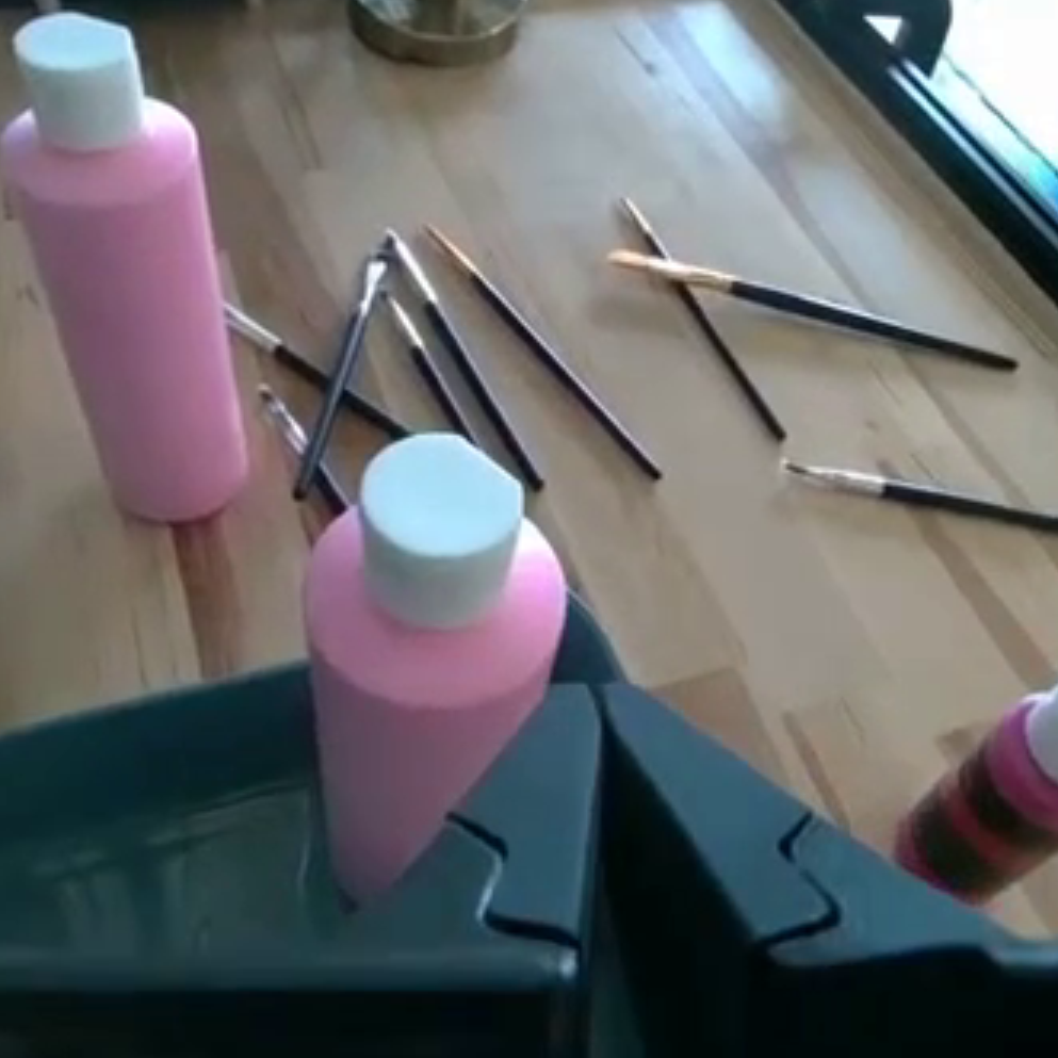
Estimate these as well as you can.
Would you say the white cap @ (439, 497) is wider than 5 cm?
no
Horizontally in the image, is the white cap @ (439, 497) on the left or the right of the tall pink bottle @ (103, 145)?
right
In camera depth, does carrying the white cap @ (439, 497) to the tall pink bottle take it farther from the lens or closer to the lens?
farther
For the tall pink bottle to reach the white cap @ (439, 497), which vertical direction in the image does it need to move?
down
